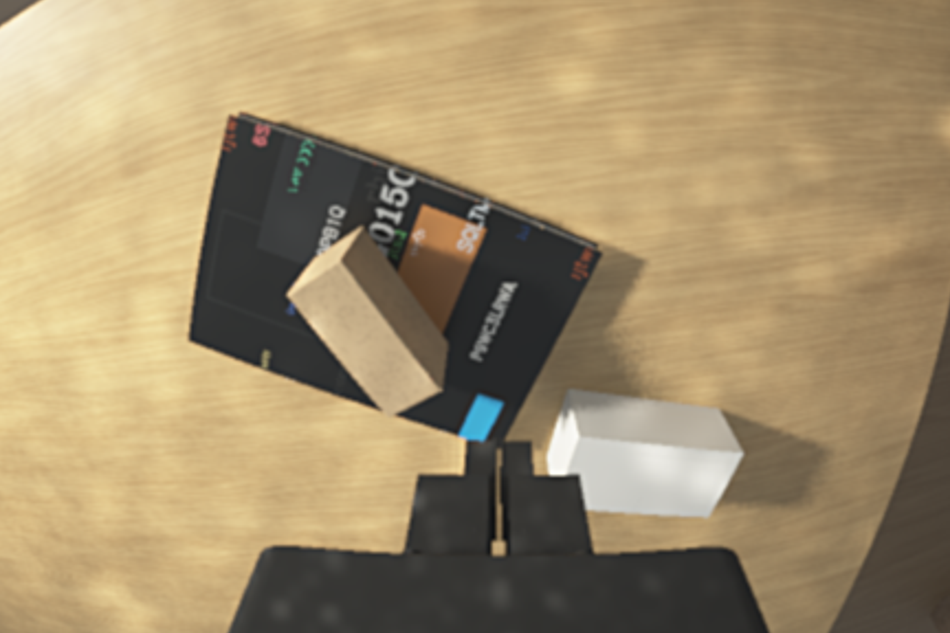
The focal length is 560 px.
My fingers vs the block at x=643, y=453: how far apart, left to right? Roughly is fine. -> 82mm right, more or less.
vertical gripper-frame offset to the book? Roughly is fine. -> Target offset 30mm up.
remaining TCP advance to the book? Roughly is fine. -> 142mm in the pointing direction.
How far must the end effector travel sideways and vertically to aim directly at pixel x=733, y=126? Roughly is fine. -> The offset is 125mm right and 89mm up.
What translation, sideways and vertical only, points the jaws at the box at x=372, y=324? Roughly is fine. -> Needs 58mm left and 1mm up to point at the box at x=372, y=324.
Find the depth of pixel x=260, y=159. Roughly is fine. -> It's 255mm away.
If I wanted my jaws lined up with the book, how far would I slide sideways? Roughly is fine. -> Just about 38mm left.
how far should the hand go to the side and up or down to be in front of pixel x=49, y=69
Roughly is fine. -> 271mm left and 151mm up, then it's aligned.
